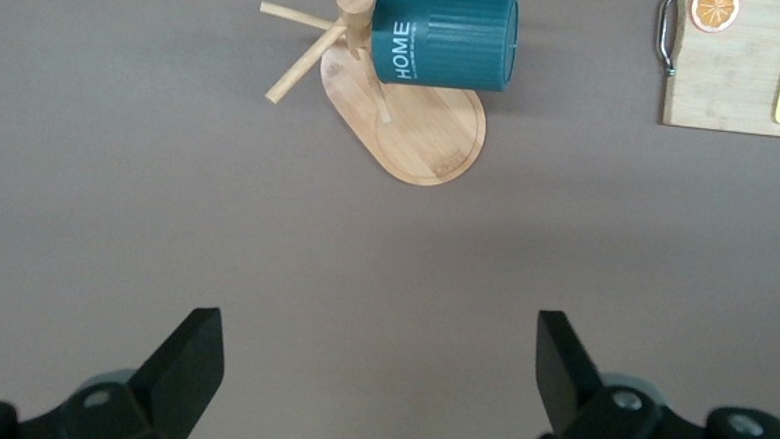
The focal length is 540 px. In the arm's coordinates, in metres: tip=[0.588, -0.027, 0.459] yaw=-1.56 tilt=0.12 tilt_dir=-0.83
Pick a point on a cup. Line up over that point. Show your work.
Cup: at (450, 39)
Where the gripper would land: (369, 191)
Error right in the picture ≈ 0.057 m
Error up in the picture ≈ 0.131 m
Picture right, in the arm's axes = (cos(yaw), sin(yaw)) = (cos(-1.56), sin(-1.56)) = (0.011, -1.000)
Picture up, in the arm's axes = (-sin(yaw), cos(yaw)) = (1.000, 0.011)
Move = error right × picture right + error up × picture up = 0.057 × (0.011, -1.000) + 0.131 × (1.000, 0.011) = (0.132, -0.056) m
Target = tip + move = (0.588, -0.027) + (0.132, -0.056) = (0.720, -0.083) m
Distance to move = √(0.132² + (-0.056)²) = 0.143 m
Lined up to begin with (within 0.02 m)? 0.143 ≥ 0.02, so no
